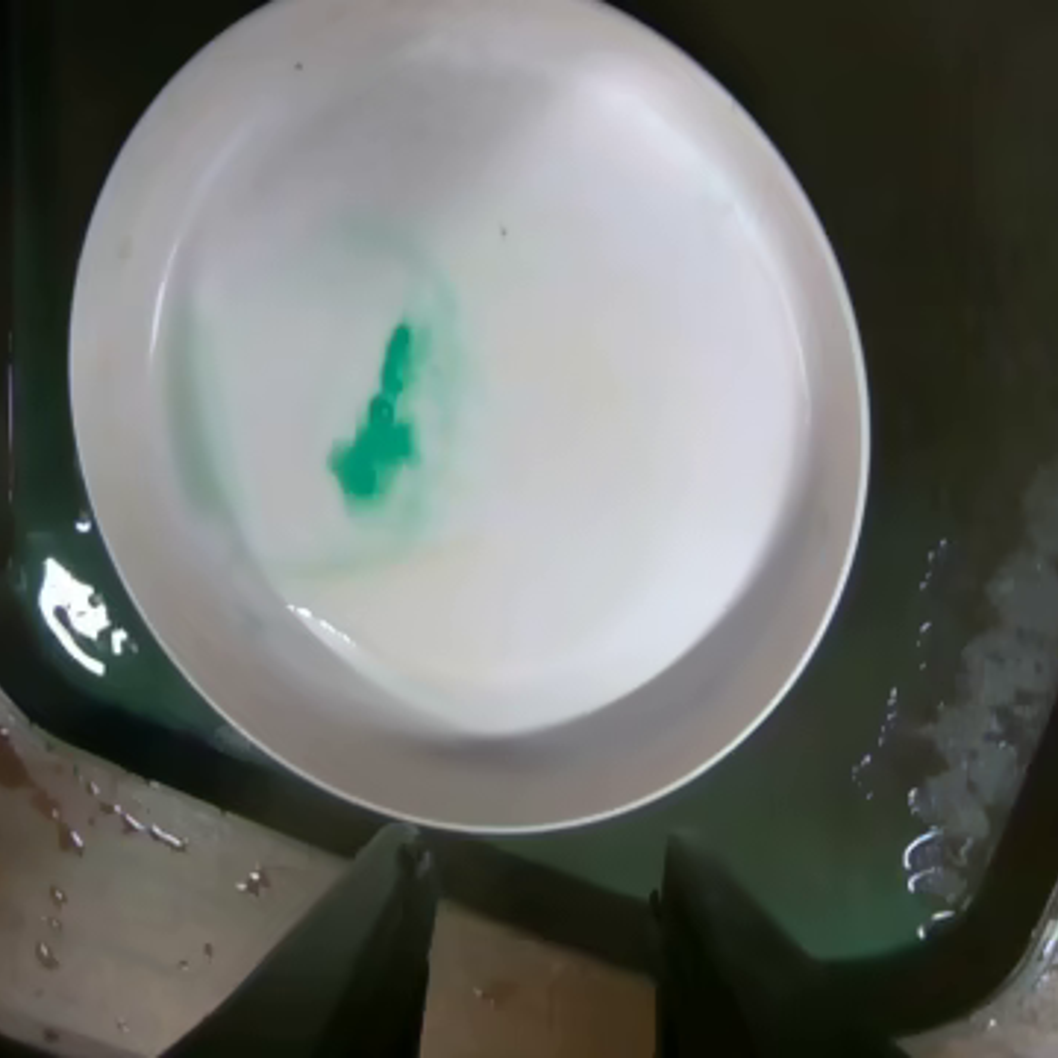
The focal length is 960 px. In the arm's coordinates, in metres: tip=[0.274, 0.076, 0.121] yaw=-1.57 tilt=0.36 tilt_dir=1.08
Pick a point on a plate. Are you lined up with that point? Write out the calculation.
Plate: pixel (468, 362)
Going straight down, the gripper lands at: (722, 541)
Offset right in the image: about -0.061 m
Offset up in the image: about 0.037 m
Image right, in the arm's axes = (cos(yaw), sin(yaw)) = (cos(-1.57), sin(-1.57)) = (0.001, -1.000)
Image up, in the arm's axes = (-sin(yaw), cos(yaw)) = (1.000, 0.001)
Move = offset right * image right + offset up * image up = -0.061 * (0.001, -1.000) + 0.037 * (1.000, 0.001) = (0.037, 0.061) m
Goal = tip + move = (0.274, 0.076) + (0.037, 0.061) = (0.311, 0.137) m
Distance to move = sqrt(0.037^2 + 0.061^2) = 0.071 m
Lined up (within 0.02 m)? 0.071 >= 0.02, so no
